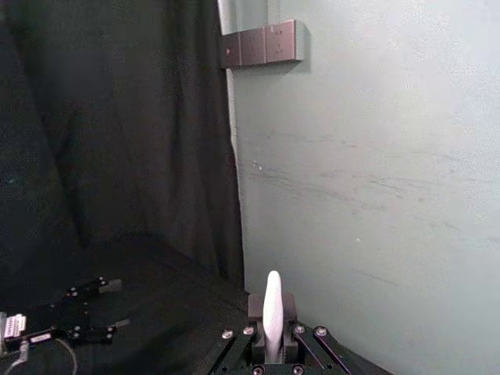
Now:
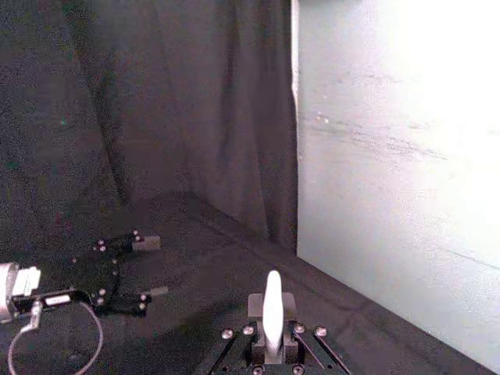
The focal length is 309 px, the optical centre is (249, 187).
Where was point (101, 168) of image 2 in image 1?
[62, 216]
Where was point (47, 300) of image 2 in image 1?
[32, 339]
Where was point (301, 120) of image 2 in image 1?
[241, 166]
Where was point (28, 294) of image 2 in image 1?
[17, 335]
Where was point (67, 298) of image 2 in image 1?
[48, 336]
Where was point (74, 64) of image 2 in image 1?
[38, 128]
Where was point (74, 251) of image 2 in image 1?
[39, 296]
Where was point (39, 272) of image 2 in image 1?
[24, 317]
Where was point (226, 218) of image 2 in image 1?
[178, 256]
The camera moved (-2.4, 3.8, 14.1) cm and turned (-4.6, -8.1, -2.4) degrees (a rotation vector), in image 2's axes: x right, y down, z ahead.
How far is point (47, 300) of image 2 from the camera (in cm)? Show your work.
Match in image 1: (32, 339)
Lens distortion: small
Corrected for the turn = (32, 339) rotated by (4.6, 8.1, 2.4) degrees = (92, 291)
Parallax in x = 92 - 47 = 45 px
Pixels from centre = 92 - 249 = -157 px
Depth = (focal length * move right - pixels from centre * move ahead) / parallax = (309 * (-2.4) - (-157) * 14.1) / 45 = (-741.6 - (-2213.7)) / 45 = 1472.1 / 45 = 32.7 cm
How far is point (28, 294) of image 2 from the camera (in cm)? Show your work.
Match in image 1: (17, 335)
Lens distortion: small
Corrected for the turn = (17, 335) rotated by (4.6, 8.1, 2.4) degrees = (80, 287)
Parallax in x = 80 - 28 = 52 px
Pixels from centre = 80 - 249 = -169 px
Depth = (focal length * move right - pixels from centre * move ahead) / parallax = (309 * (-2.4) - (-169) * 14.1) / 52 = (-741.6 - (-2382.9)) / 52 = 1641.3 / 52 = 31.6 cm
